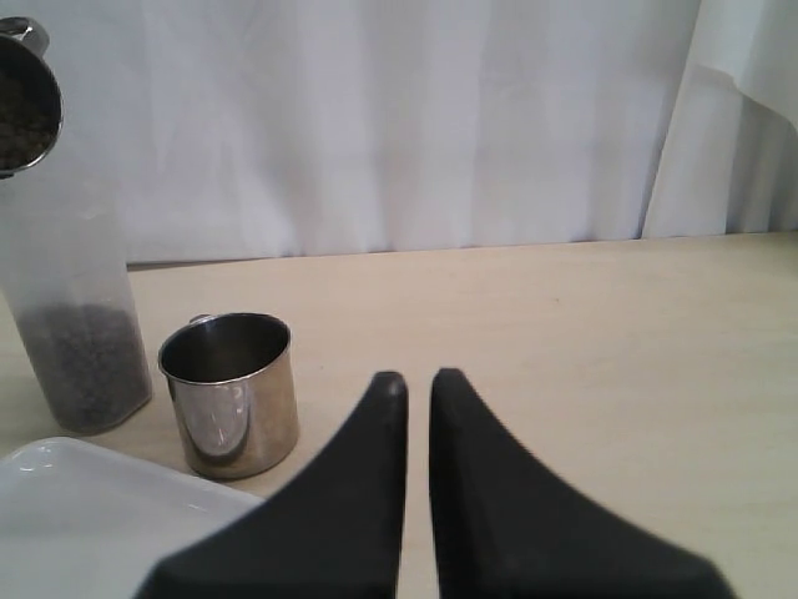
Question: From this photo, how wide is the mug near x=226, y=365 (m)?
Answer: about 0.076 meters

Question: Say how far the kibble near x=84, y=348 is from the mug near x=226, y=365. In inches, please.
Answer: about 3.7 inches

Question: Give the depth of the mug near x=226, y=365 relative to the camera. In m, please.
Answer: about 0.441 meters

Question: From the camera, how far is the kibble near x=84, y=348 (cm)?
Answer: about 41.8 centimeters

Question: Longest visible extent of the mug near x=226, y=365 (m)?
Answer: about 0.109 meters

